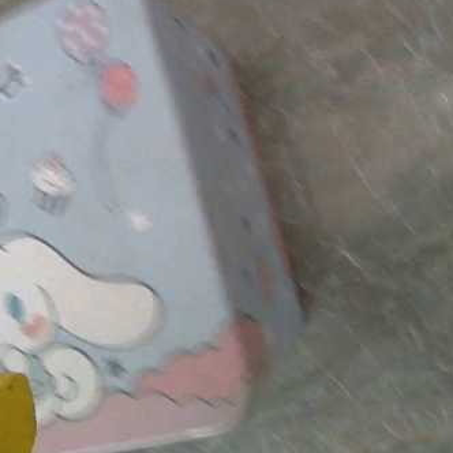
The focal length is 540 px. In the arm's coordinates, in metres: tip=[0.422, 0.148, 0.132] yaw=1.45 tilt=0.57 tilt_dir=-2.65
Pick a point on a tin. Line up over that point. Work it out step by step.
Tin: at (8, 270)
Where the gripper would land: (353, 292)
Error right in the image ≈ -0.088 m
Error up in the image ≈ 0.014 m
Image right, in the arm's axes = (cos(yaw), sin(yaw)) = (cos(1.45), sin(1.45)) = (0.121, 0.993)
Image up, in the arm's axes = (-sin(yaw), cos(yaw)) = (-0.993, 0.121)
Move = error right · image right + error up · image up = -0.088 · (0.121, 0.993) + 0.014 · (-0.993, 0.121) = (-0.025, -0.086) m
New position = tip + move = (0.422, 0.148) + (-0.025, -0.086) = (0.397, 0.062) m
Distance to move = √((-0.025)² + (-0.086)²) = 0.090 m
Lined up before the move (within 0.02 m)? 0.090 ≥ 0.02, so no
